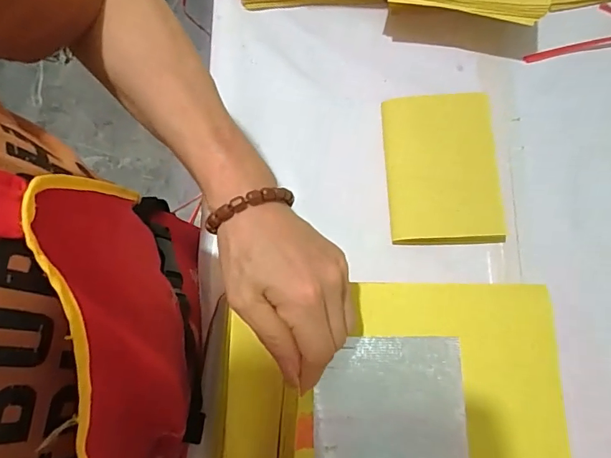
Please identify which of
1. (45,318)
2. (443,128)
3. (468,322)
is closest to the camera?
(45,318)

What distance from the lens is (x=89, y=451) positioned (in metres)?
0.177

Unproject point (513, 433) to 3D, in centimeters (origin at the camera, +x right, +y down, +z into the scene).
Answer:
(13.8, 13.6, 29.7)

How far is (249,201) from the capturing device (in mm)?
256

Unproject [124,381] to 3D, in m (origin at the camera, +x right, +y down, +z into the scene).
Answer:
(-0.082, 0.069, 0.202)

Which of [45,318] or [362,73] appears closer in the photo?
[45,318]

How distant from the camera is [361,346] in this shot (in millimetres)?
310

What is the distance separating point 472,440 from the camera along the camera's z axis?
0.294m

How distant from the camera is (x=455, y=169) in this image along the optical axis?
1.489 ft

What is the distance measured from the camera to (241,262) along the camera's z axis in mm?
247

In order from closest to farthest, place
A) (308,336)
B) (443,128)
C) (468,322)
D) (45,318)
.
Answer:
(45,318), (308,336), (468,322), (443,128)

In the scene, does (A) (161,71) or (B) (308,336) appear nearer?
(B) (308,336)

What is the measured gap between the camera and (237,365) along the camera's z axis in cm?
30.4

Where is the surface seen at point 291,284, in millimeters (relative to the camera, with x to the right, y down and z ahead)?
(-7, 29, 236)

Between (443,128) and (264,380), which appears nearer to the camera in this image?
(264,380)

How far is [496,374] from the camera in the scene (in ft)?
1.014

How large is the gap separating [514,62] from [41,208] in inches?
20.15

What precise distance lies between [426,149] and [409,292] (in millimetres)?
201

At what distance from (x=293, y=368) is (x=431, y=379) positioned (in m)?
0.109

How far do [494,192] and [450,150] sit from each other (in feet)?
0.199

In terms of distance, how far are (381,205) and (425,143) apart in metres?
0.087

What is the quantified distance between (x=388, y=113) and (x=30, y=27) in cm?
33.7

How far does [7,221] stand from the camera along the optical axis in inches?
6.45
